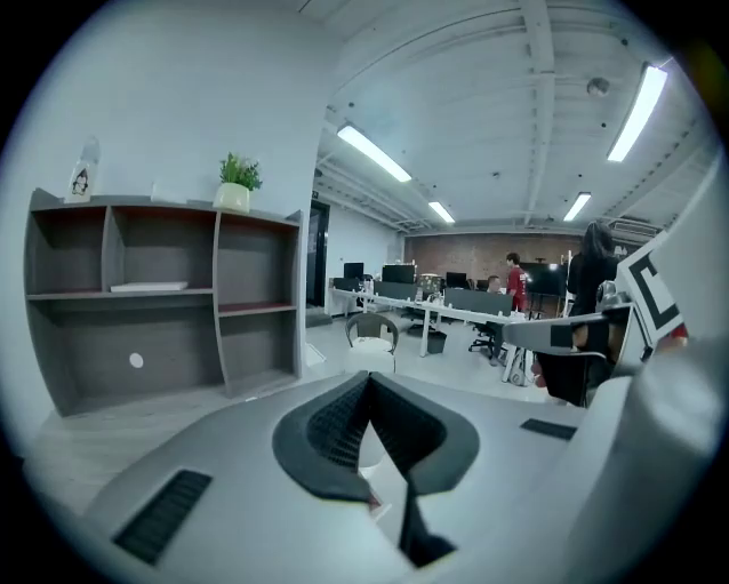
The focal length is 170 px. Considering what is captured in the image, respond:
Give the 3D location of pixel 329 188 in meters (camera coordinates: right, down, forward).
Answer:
(-0.728, -2.160, 3.199)

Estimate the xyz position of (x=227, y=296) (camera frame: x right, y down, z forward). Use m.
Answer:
(-0.447, 0.017, 0.478)

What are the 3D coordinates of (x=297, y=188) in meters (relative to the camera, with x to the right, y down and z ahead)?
(-0.269, -0.416, 0.599)

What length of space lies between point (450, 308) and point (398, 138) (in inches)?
89.11

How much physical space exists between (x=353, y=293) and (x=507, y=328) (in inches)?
121.43

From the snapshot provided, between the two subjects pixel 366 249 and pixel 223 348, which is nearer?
pixel 223 348

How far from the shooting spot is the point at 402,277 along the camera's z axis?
2.55 metres

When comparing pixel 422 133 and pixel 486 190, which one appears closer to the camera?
pixel 422 133

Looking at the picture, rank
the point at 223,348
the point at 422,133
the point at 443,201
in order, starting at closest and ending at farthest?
1. the point at 223,348
2. the point at 422,133
3. the point at 443,201

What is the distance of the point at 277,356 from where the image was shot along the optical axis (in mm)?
614

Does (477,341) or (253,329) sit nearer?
(253,329)

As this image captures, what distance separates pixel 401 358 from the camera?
7.277ft

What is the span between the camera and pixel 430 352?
2378 millimetres

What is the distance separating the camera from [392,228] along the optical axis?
514.5 centimetres

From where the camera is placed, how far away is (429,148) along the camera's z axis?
5.905 ft

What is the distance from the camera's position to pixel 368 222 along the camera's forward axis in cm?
441.3

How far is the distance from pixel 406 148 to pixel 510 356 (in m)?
2.93

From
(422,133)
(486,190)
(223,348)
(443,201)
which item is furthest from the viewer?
(443,201)

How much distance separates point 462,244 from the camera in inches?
168.11

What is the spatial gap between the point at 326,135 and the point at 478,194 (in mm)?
2910

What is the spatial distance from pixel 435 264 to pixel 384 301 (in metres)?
2.83

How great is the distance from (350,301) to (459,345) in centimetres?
262.7

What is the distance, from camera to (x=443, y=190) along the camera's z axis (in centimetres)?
284.7
